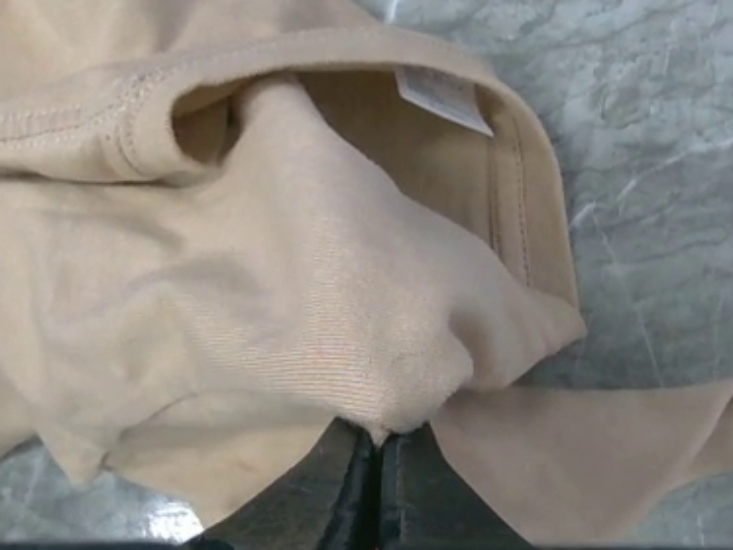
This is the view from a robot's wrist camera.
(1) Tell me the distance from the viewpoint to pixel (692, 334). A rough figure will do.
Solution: 23cm
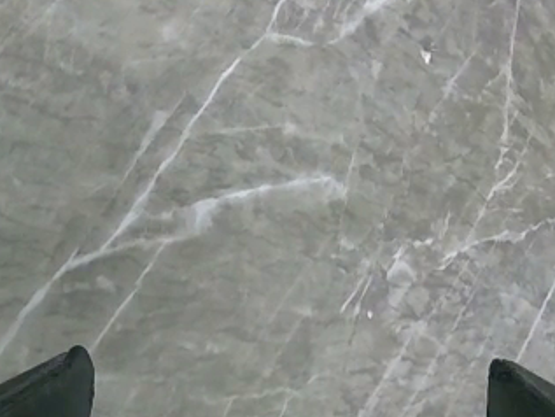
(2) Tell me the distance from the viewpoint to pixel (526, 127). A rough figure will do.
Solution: 49cm
